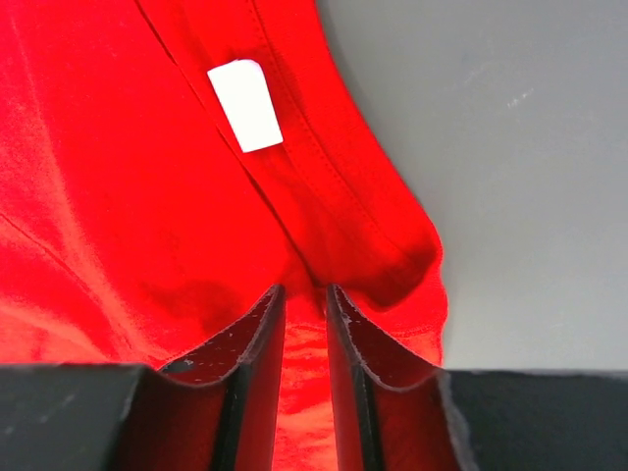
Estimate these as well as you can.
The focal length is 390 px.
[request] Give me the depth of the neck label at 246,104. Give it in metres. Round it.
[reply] The camera is 0.11 metres from the neck label at 246,104.
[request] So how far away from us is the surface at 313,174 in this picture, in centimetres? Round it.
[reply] I'd say 13 centimetres.
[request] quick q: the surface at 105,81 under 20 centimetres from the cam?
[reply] yes
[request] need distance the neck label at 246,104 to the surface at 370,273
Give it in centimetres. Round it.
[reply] I get 7 centimetres.
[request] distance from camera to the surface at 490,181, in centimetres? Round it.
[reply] About 12 centimetres.
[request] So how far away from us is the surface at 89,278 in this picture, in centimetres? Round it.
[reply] It's roughly 15 centimetres from the lens.
